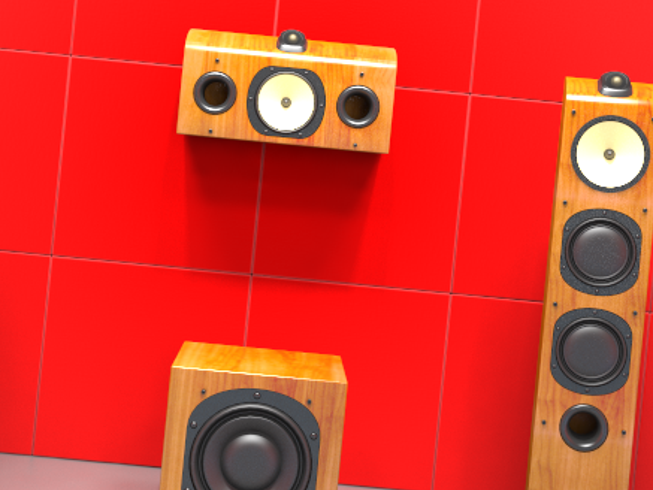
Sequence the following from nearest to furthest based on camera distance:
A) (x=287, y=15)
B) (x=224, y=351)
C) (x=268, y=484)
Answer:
1. (x=268, y=484)
2. (x=224, y=351)
3. (x=287, y=15)

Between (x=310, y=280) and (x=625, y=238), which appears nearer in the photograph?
(x=625, y=238)

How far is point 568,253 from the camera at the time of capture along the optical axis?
2.80 m

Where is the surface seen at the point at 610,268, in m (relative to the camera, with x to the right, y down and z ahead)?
(0.59, 0.05, 2.79)

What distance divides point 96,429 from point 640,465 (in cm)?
136

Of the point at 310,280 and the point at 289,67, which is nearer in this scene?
the point at 289,67

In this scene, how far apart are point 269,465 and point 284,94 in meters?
0.87

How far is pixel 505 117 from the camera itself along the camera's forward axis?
3299 mm

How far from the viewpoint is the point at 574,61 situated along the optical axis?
329 cm

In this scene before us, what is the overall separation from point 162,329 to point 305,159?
0.55 metres

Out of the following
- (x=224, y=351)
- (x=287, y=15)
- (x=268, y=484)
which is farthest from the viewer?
(x=287, y=15)

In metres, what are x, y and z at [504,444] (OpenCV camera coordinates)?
(0.44, 0.49, 3.36)

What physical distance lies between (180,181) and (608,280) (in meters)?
1.10

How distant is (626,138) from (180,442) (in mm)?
1120

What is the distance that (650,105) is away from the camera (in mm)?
2767

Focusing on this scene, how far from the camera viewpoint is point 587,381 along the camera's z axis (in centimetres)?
282

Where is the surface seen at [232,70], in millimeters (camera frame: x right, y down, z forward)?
(-218, -402, 3040)

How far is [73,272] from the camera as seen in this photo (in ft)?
10.8

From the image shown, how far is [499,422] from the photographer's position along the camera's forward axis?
335cm

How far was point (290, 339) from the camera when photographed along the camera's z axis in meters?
3.32

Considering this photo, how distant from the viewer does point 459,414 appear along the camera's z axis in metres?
3.35

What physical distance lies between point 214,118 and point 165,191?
0.32 metres

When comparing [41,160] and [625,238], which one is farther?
[41,160]
